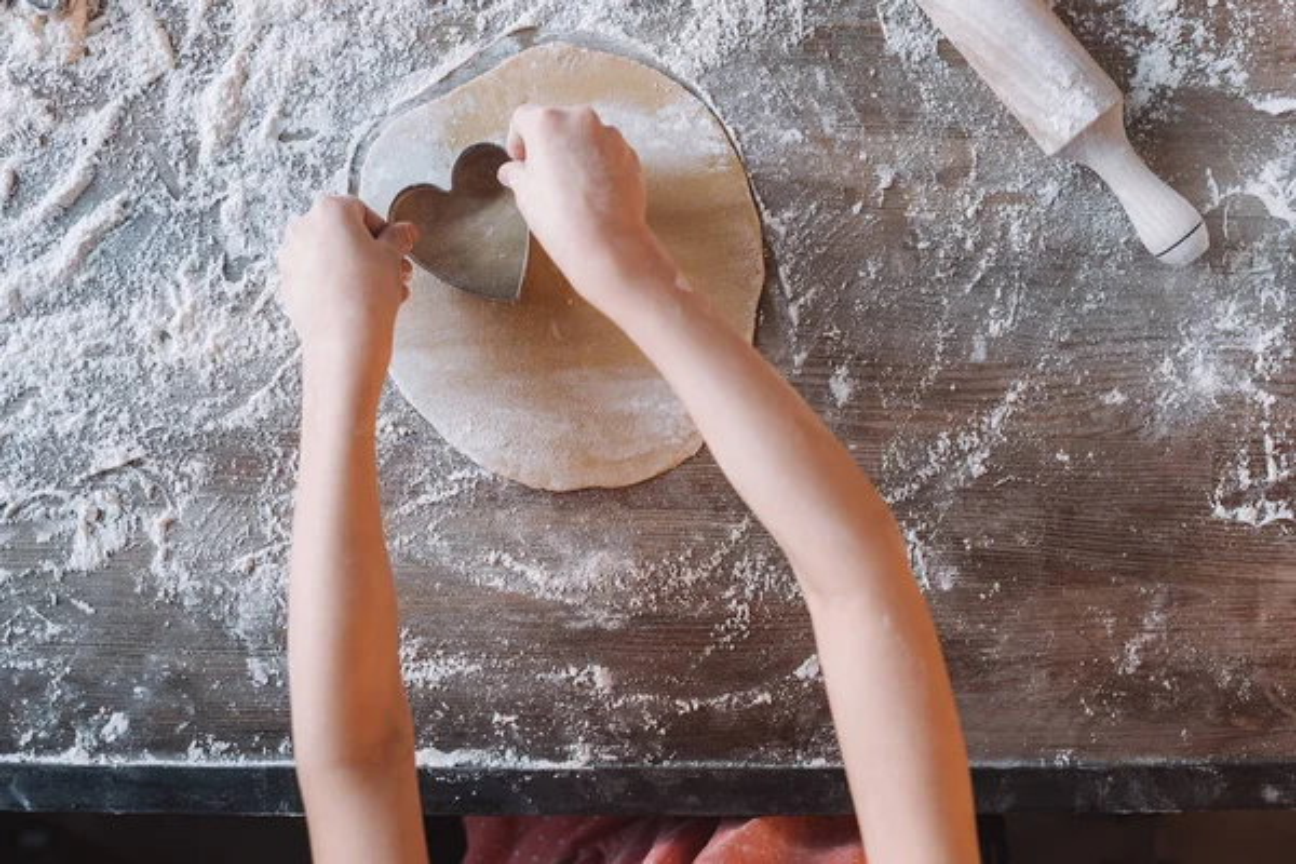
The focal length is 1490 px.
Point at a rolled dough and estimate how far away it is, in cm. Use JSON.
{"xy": [551, 338], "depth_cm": 69.3}
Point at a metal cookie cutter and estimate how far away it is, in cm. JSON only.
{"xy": [469, 227], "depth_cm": 68.1}
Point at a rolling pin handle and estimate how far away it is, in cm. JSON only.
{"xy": [1141, 193], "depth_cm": 66.7}
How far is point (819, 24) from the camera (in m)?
0.694
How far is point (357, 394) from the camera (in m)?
0.621
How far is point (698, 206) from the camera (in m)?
0.691
